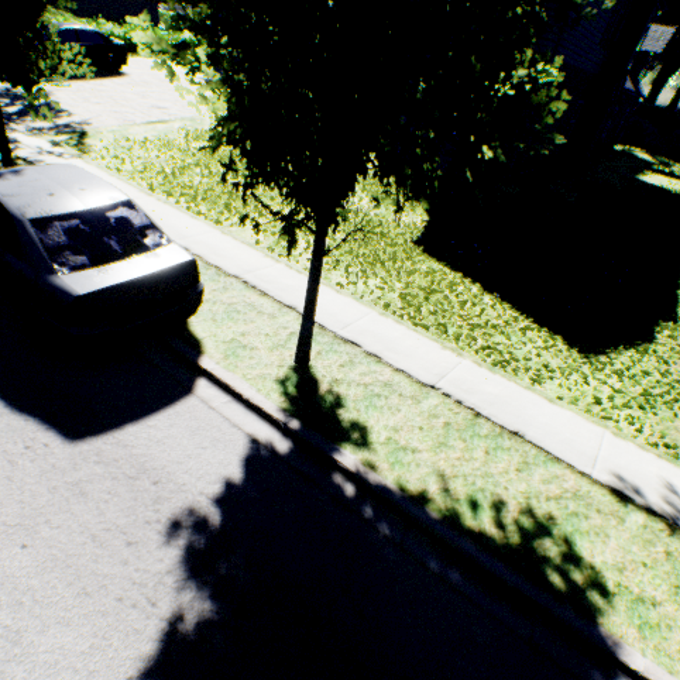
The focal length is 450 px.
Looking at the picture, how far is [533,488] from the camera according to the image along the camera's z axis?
5.11 m

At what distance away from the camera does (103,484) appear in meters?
4.23

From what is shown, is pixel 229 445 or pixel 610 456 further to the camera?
pixel 610 456

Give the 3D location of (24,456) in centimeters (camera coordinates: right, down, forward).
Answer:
(-308, 115, 433)

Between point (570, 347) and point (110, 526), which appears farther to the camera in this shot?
point (570, 347)

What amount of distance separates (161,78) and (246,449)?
72.4ft

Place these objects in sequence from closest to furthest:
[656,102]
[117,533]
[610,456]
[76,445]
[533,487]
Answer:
[117,533], [76,445], [533,487], [610,456], [656,102]

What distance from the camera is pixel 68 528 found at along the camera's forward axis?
12.5 ft

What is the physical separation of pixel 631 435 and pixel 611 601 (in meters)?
3.19

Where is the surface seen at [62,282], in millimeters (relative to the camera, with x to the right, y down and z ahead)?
(-3034, -607, 4989)

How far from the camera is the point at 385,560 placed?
411 cm

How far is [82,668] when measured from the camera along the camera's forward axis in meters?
2.97

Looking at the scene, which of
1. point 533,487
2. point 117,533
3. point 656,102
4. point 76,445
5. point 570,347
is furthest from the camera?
point 656,102

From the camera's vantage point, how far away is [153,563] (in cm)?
368

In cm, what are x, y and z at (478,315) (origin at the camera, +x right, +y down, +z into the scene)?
(267, -44, 874)

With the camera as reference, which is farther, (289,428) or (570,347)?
(570,347)

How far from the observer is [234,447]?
4.93 metres

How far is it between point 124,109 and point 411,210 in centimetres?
1136

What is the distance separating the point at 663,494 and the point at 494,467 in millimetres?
2197

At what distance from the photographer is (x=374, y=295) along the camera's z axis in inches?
346

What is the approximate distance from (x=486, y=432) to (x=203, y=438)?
3521 millimetres

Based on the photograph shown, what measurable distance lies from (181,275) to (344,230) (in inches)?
239

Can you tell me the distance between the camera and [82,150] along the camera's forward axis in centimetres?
1290
